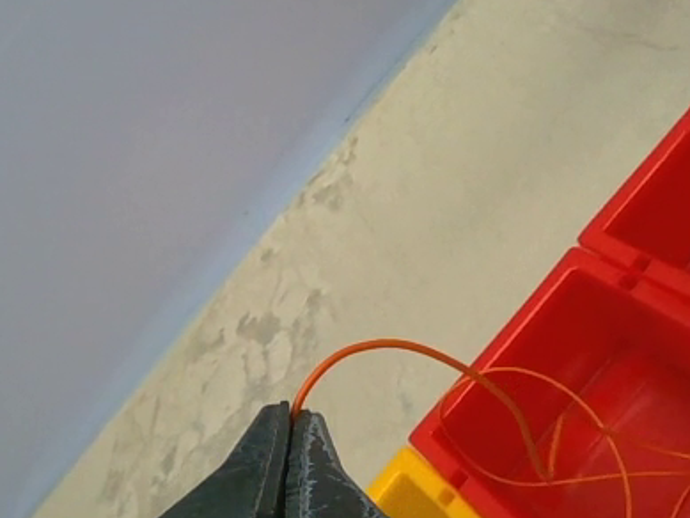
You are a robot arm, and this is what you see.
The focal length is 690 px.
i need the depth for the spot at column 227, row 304 581 millimeters
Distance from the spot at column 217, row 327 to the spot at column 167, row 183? 126 millimeters
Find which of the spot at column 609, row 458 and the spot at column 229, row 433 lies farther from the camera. the spot at column 229, row 433
